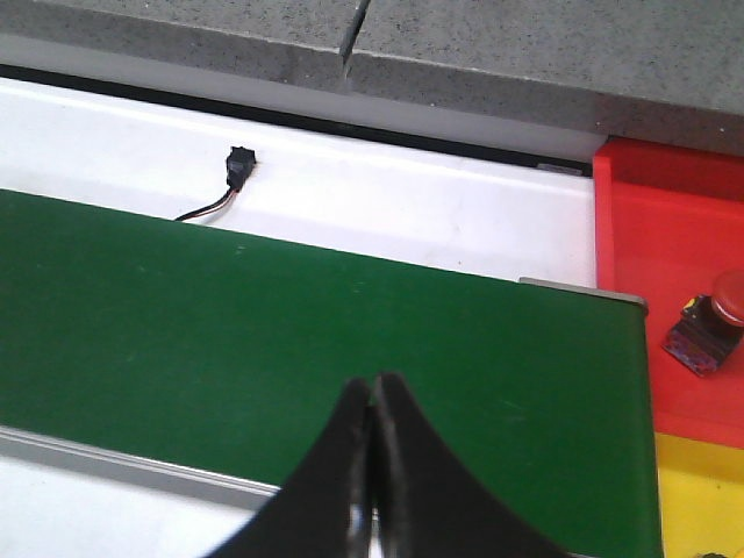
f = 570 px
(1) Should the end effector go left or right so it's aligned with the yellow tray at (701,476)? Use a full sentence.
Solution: Measured against the claw, the yellow tray at (701,476) lies right.
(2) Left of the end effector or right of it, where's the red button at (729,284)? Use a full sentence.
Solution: For alignment with the red button at (729,284), the direction of travel is right.
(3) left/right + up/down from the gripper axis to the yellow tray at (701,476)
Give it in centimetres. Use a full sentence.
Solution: Aligning the claw with the yellow tray at (701,476) in the gripper's own frame takes 20.2 cm to the right and 17.7 cm down.
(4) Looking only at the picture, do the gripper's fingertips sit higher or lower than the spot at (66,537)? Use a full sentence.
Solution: In the picture, the gripper's fingertips appear higher than the spot at (66,537).
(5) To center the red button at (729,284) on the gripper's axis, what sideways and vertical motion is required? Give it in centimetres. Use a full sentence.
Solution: The alignment correction needed for the red button at (729,284) in gripper coordinates is 21.6 cm to the right and 6.4 cm down.
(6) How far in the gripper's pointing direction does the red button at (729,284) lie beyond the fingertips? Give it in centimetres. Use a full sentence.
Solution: Projected onto the approach axis, the distance from the fingertips to the red button at (729,284) comes to 23.1 cm.
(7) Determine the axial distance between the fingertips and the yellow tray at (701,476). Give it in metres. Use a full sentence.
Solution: Measured along the approach axis, the fingertips are short of the yellow tray at (701,476) by 0.193 m.
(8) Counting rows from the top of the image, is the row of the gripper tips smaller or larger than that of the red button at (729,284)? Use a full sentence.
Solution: The row number is larger for the gripper tips.
